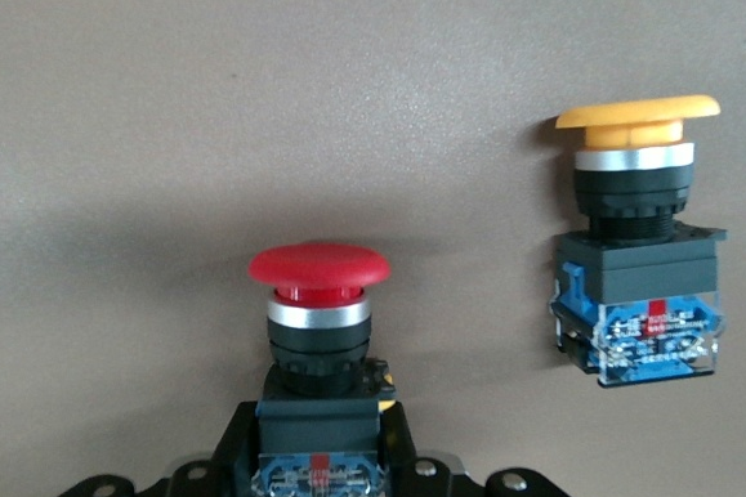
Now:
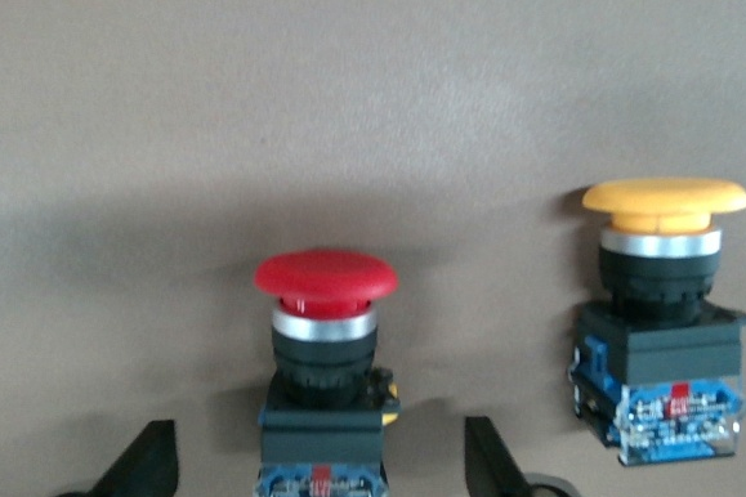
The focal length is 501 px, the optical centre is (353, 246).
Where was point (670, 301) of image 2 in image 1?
[644, 216]
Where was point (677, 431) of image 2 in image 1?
[655, 350]
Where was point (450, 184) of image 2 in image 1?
[423, 115]
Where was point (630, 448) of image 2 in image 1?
[609, 369]
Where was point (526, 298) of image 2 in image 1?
[504, 229]
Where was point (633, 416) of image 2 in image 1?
[610, 336]
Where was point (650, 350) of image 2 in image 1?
[625, 268]
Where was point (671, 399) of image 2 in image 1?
[649, 317]
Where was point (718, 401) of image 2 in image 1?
[695, 318]
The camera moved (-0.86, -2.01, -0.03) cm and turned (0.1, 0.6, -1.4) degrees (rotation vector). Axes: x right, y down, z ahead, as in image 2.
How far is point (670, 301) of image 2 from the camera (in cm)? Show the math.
Match in image 1: (644, 216)
Lens distortion: small
With the camera's turn undone = (644, 216) rotated by (-0.1, -0.6, 1.4) degrees = (638, 224)
Shift in y = 224 − 301 = -77 px
Pixels from centre = 224 − 246 = -22 px
Depth = (focal length × move down − pixels from centre × move ahead) / shift = (501 × (-2.01) − (-22) × (-0.03)) / (-77) = (-1007.01 − 0.66) / (-77) = -1007.67 / (-77) = 13.1 cm
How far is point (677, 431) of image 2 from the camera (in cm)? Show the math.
Match in image 1: (655, 350)
Lens distortion: small
With the camera's turn undone = (655, 350) rotated by (-0.1, -0.6, 1.4) degrees = (645, 358)
Shift in y = 358 − 431 = -73 px
Pixels from centre = 358 − 246 = 112 px
Depth = (focal length × move down − pixels from centre × move ahead) / shift = (501 × (-2.01) − 112 × (-0.03)) / (-73) = (-1007.01 − (-3.36)) / (-73) = -1003.65 / (-73) = 13.7 cm
